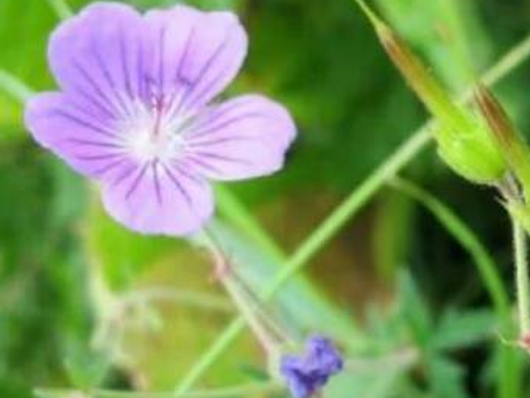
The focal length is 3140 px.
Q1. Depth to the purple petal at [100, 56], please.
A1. 35 cm

